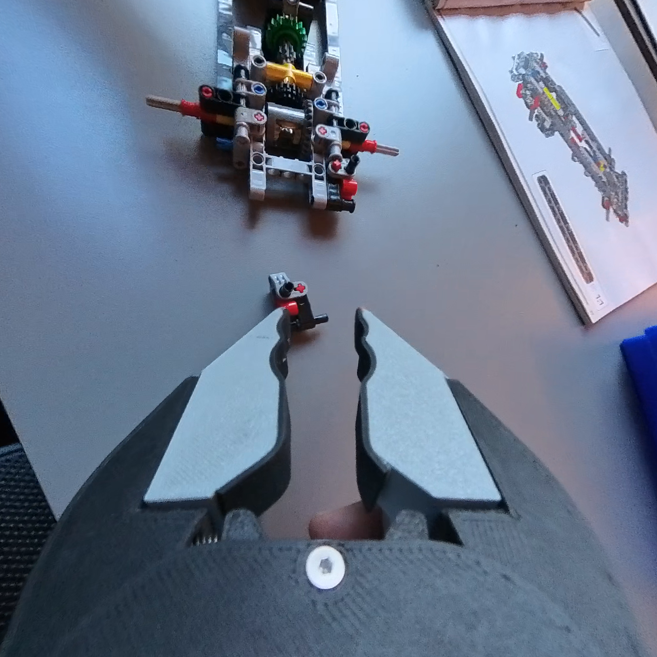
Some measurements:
Question: Of the smooth grey table at (62, 207) and the surface at (282, 480), which has the smaller depth? Answer in a sentence.
Answer: Depth-wise, of the smooth grey table at (62, 207) and the surface at (282, 480), the nearer is the surface at (282, 480).

Question: Compare the depth of the surface at (337, 529) and the surface at (267, 237); which is closer to the camera? Answer in a sentence.
Answer: Between the surface at (337, 529) and the surface at (267, 237), the one more in the foreground is the surface at (337, 529).

Question: What's the distance from my viewpoint to the surface at (49, 161)? Give it in inches. Answer in a sentence.
Answer: The z-distance from the camera to the surface at (49, 161) is 6.0 inches.

Question: Let me check the distance from the surface at (282, 480) to the smooth grey table at (62, 207). Give it in inches. Answer in a sentence.
Answer: The segment joining the surface at (282, 480) and the smooth grey table at (62, 207) has a length of 6.4 inches.

Question: If you measured straight from the surface at (267, 237) to the surface at (345, 405) with a ruler, what would you get? Give it in inches. Answer in a sentence.
Answer: A straight line from the surface at (267, 237) to the surface at (345, 405) would be 4.0 inches long.

Question: Range to the surface at (345, 405)? Give it in inches. Answer in a sentence.
Answer: The photo places the surface at (345, 405) at a depth of 6.8 inches.

Question: How far away from the viewer does the surface at (228, 268) sit? Give it in inches. Answer in a sentence.
Answer: The depth of the surface at (228, 268) is 6.7 inches.

Question: Tell me the distance from the viewpoint to the surface at (19, 90). Give it in inches. Answer in a sentence.
Answer: The camera's distance to the surface at (19, 90) comes out to 6.1 inches.

